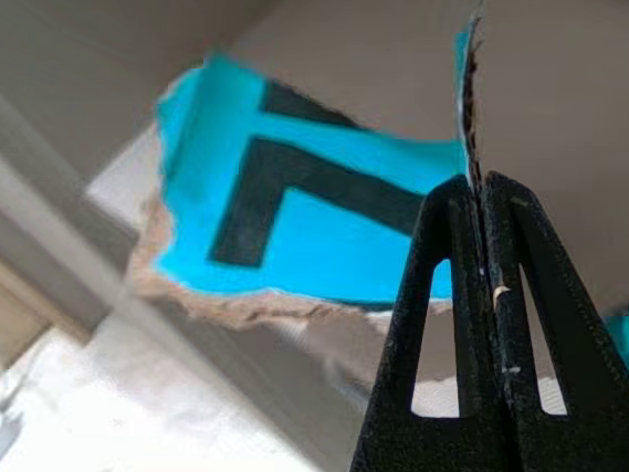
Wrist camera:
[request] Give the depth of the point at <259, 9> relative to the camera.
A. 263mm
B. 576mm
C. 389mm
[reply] C.
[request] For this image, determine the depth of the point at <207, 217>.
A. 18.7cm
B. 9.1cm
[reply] A.
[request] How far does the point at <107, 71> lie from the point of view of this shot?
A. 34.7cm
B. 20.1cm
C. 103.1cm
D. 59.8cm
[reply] A.
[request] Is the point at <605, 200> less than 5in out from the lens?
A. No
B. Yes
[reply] A.
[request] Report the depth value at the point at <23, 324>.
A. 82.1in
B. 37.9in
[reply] B.
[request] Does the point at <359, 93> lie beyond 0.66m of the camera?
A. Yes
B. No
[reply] B.
